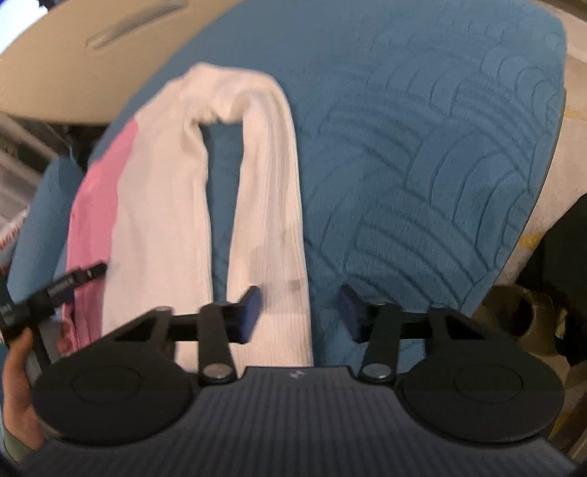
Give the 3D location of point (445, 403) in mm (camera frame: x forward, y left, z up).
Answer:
(45, -32, -33)

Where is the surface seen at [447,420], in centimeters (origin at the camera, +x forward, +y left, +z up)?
(4.1, -3.0, -3.5)

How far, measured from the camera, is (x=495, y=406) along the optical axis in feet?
0.13

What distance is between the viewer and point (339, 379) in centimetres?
5.9

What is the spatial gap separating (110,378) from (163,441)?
2.5cm

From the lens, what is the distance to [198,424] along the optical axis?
0.04 meters

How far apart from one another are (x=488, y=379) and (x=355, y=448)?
0.124 feet

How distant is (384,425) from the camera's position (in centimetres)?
4.3

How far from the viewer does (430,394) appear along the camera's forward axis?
49mm

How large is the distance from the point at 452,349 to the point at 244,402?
0.06 m

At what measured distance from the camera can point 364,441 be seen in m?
0.04

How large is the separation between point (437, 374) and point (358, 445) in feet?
0.09

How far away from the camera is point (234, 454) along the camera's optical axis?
0.04 metres

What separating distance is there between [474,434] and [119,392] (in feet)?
0.25

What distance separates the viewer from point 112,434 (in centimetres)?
3.4

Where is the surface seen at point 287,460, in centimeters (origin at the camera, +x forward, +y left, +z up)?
(3.6, 0.2, -3.6)

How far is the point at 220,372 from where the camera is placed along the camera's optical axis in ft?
0.20
